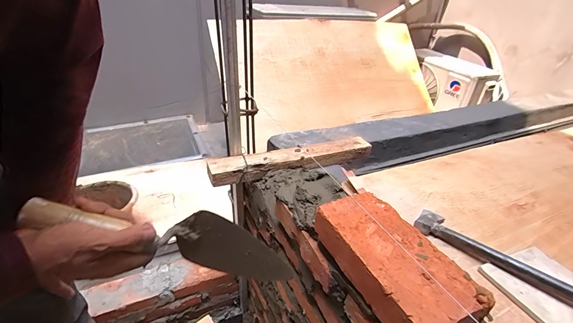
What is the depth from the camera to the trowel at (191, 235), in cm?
35.7
